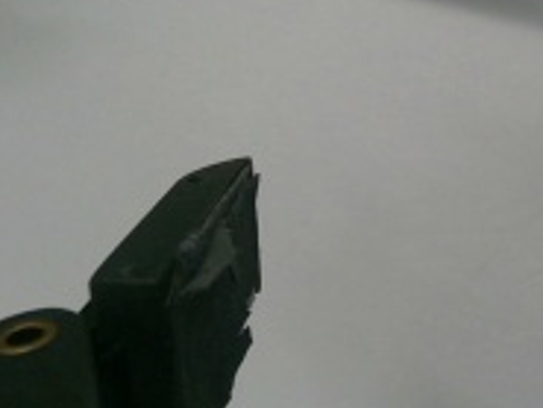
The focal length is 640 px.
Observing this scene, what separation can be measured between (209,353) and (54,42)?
0.898ft

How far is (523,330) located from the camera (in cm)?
16.9

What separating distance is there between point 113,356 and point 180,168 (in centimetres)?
17.6

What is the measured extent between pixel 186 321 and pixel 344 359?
115 millimetres

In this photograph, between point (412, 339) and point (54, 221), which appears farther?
point (54, 221)

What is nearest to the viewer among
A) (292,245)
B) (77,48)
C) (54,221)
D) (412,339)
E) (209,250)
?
(209,250)

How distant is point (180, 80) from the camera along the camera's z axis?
278 mm

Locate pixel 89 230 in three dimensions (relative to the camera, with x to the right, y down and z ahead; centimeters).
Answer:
(-6.2, 0.9, 24.4)

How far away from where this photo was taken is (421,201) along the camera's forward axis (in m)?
0.204

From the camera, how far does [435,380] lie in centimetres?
17.0

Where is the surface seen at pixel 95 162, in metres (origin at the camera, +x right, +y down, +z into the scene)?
(-0.066, -0.016, 0.264)

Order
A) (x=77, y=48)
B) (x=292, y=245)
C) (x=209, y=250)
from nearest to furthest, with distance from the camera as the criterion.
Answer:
(x=209, y=250), (x=292, y=245), (x=77, y=48)

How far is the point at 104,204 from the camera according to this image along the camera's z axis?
25.0 cm

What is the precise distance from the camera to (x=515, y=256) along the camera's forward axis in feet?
0.596

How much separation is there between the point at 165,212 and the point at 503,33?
7.52 inches

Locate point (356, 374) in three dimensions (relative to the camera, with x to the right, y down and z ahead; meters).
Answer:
(0.024, 0.047, 0.179)

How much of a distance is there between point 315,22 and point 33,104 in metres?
0.127

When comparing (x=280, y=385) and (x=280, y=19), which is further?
(x=280, y=19)

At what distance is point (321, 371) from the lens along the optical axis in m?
0.184

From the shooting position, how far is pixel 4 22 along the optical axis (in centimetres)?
34.6

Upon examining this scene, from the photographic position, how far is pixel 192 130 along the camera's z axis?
0.847ft

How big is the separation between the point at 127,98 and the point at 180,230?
0.208 metres
